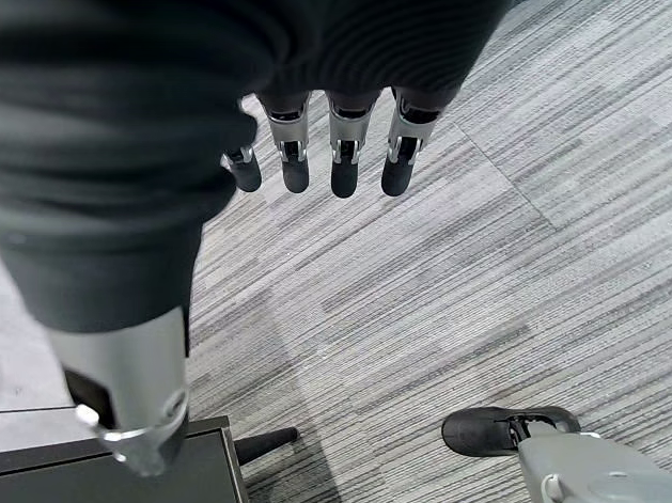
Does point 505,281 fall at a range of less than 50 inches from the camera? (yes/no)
Yes.
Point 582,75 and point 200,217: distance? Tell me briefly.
Roughly 31.0 inches.
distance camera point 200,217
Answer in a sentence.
It's 2.7 inches away.
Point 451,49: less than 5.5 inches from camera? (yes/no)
Yes.
